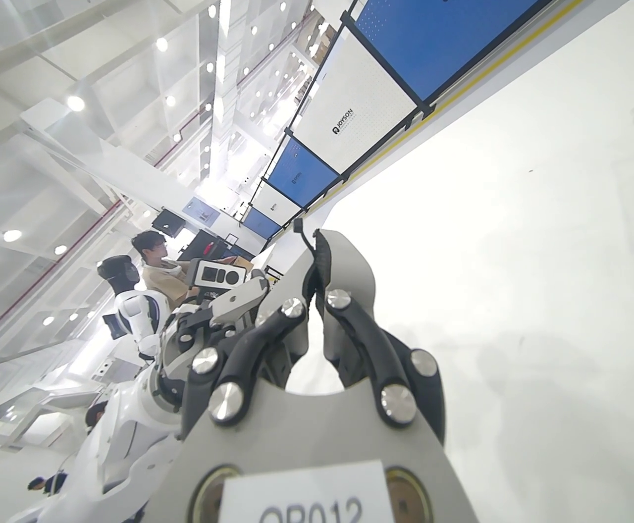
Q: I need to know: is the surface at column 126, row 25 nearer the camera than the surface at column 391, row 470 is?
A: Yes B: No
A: B: No
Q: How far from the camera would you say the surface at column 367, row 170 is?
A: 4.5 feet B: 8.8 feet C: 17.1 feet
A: B: 8.8 feet
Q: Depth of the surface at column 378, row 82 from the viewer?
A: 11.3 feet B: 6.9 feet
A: B: 6.9 feet
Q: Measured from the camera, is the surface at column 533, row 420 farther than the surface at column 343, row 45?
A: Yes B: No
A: B: No
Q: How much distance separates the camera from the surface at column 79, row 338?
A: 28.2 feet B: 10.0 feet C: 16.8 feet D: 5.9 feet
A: C: 16.8 feet
